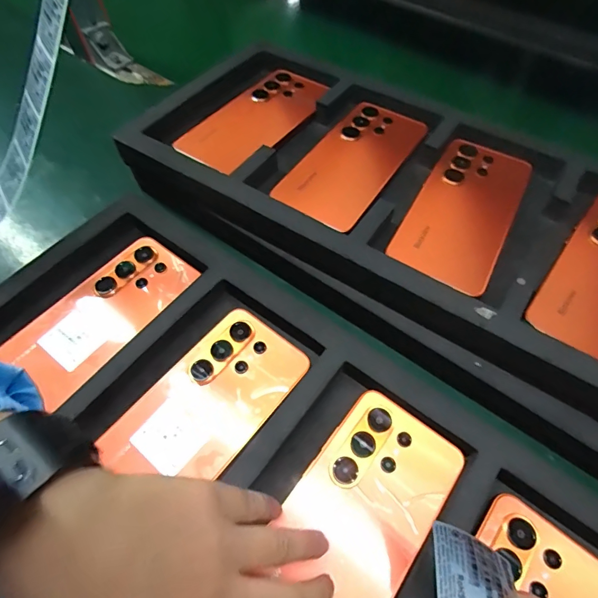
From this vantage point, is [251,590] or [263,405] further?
[263,405]

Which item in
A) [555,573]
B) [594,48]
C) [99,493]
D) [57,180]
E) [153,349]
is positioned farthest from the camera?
[594,48]

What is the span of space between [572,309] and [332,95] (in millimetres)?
297

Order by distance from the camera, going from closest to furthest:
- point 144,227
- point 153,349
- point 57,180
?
1. point 153,349
2. point 144,227
3. point 57,180

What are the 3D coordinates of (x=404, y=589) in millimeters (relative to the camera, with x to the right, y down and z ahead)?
(58, 161, 223)

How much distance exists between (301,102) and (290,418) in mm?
335

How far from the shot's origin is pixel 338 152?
0.377 metres

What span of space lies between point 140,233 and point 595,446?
375mm

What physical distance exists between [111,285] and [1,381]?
0.162 metres

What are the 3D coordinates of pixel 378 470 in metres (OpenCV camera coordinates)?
(0.051, 0.109, 0.256)

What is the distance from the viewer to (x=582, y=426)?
261 millimetres

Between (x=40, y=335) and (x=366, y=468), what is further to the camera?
(x=40, y=335)

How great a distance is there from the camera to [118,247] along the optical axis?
0.353m

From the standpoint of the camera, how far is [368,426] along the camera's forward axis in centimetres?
27.0

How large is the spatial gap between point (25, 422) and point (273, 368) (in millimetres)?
159

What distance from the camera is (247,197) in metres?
0.322

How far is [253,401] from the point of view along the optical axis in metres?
0.281

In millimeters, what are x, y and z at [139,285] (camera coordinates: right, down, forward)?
(-132, -12, 333)

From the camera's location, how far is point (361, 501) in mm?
249

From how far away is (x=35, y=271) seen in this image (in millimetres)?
323

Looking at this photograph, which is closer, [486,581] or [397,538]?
[486,581]

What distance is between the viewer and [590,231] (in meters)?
0.322

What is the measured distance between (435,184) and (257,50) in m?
0.256
